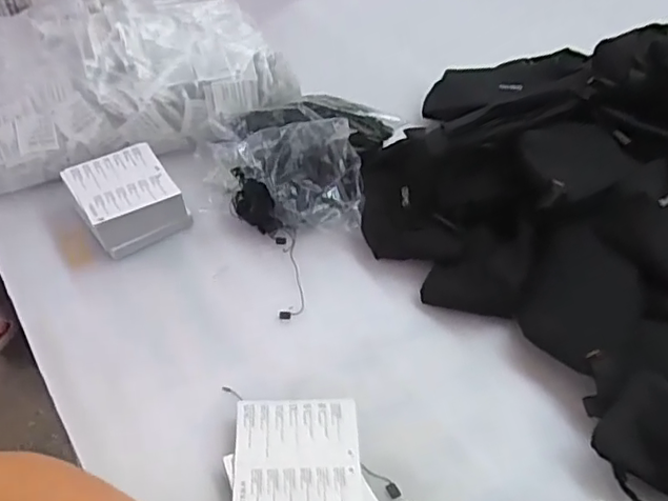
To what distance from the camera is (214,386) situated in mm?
512

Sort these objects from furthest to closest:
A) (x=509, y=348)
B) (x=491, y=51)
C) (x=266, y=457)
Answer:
(x=491, y=51) → (x=509, y=348) → (x=266, y=457)

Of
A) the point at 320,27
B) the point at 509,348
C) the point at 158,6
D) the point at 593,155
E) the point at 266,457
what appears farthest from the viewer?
the point at 320,27

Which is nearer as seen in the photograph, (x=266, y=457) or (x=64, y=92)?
(x=266, y=457)

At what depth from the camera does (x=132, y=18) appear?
29.03 inches

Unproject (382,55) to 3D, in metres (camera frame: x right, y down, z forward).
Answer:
(0.088, -0.359, 1.187)

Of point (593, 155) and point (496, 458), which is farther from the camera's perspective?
point (593, 155)

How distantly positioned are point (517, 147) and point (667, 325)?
0.653 feet

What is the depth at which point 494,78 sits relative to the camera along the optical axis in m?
0.793

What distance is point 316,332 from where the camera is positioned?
550 mm

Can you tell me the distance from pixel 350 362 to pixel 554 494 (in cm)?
17.9

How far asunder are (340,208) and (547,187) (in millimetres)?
189

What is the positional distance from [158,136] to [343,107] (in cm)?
20.3

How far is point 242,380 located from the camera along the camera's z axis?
51.7 centimetres

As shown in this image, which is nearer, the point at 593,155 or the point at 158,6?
the point at 593,155

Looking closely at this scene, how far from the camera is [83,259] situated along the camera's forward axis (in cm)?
61.0

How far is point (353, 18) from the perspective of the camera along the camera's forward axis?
3.513ft

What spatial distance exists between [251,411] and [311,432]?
0.161 ft

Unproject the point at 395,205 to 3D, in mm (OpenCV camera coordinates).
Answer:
(63, -47, 672)

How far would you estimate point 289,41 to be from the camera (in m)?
1.083

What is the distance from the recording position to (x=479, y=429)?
1.617ft

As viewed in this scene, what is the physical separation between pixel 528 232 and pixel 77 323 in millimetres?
420

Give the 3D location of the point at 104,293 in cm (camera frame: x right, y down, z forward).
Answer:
(-22.1, 4.1, 59.1)
